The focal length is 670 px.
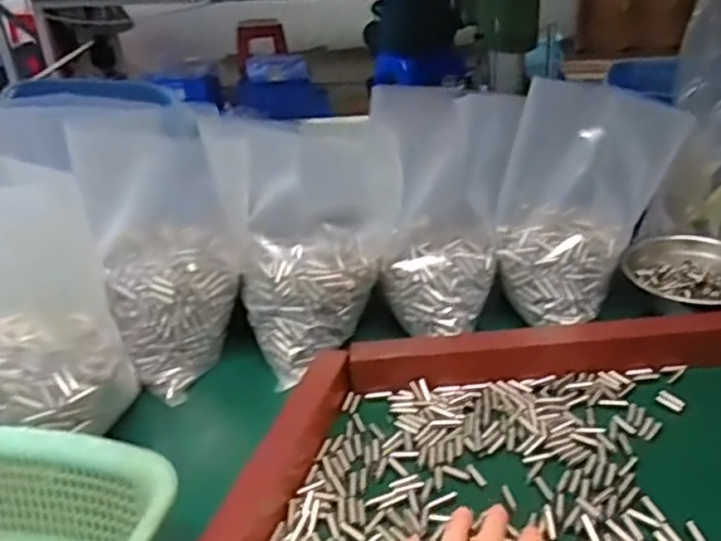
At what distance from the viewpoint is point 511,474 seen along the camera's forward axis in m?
0.454

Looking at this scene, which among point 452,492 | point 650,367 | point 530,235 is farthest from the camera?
point 530,235

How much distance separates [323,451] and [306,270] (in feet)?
0.522

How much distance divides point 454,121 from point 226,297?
247 mm

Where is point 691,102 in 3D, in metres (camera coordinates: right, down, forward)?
(0.333, -0.169, 0.647)

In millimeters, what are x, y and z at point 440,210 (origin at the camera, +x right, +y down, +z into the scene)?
(71, -54, 589)

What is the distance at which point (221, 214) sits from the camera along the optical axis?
601mm

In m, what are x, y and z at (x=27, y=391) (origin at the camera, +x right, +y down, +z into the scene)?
(-0.221, 0.081, 0.463)

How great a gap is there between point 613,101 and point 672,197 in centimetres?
14.5

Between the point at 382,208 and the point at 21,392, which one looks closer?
the point at 21,392

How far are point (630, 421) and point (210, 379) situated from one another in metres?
0.363

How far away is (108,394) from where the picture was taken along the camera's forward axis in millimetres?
497

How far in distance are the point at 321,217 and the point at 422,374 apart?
0.536ft

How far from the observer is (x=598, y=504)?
0.413 metres

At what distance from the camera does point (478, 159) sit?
55.9 cm

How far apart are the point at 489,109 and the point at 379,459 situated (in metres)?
0.287

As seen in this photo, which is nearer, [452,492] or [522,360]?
[452,492]

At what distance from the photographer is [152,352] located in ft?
1.874

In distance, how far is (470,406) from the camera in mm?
515

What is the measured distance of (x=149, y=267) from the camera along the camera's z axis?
22.24 inches

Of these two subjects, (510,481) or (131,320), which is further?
(131,320)

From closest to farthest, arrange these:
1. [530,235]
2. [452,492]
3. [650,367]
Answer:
[452,492], [650,367], [530,235]

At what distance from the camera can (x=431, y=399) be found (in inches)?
20.77
